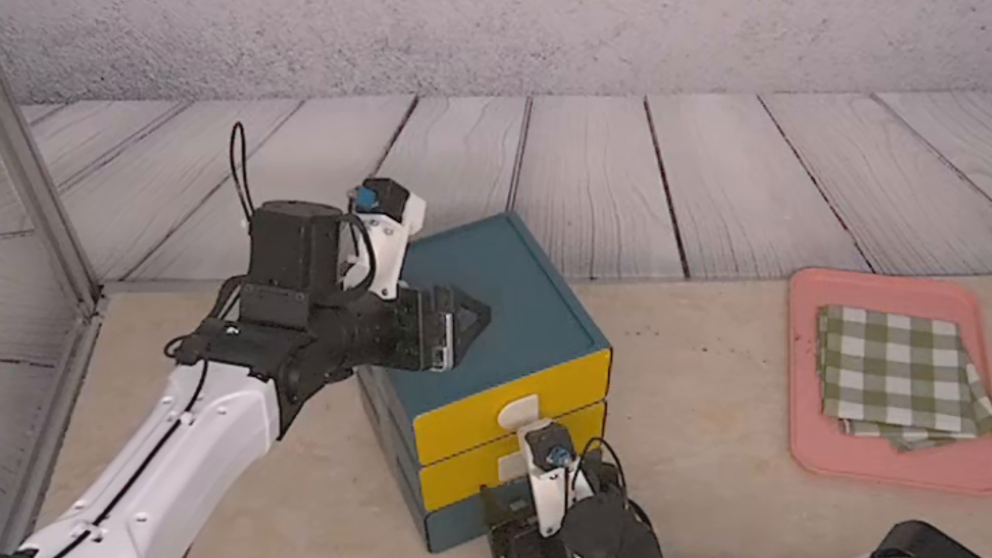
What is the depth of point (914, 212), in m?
1.202
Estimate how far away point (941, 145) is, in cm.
112.8
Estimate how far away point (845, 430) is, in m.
1.085
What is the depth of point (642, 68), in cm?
106.0
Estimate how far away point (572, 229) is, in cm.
121.5
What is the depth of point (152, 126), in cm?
110.8
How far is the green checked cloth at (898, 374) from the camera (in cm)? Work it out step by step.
Endpoints: (818, 374), (979, 374)
Actual size ≈ 17.7 cm
Apparent size = 979 - 818 = 161 px
Focal length ≈ 1020 px
Distance from the camera = focal length * actual size / apparent size = 1020 * 17.7 / 161 = 112.1 cm
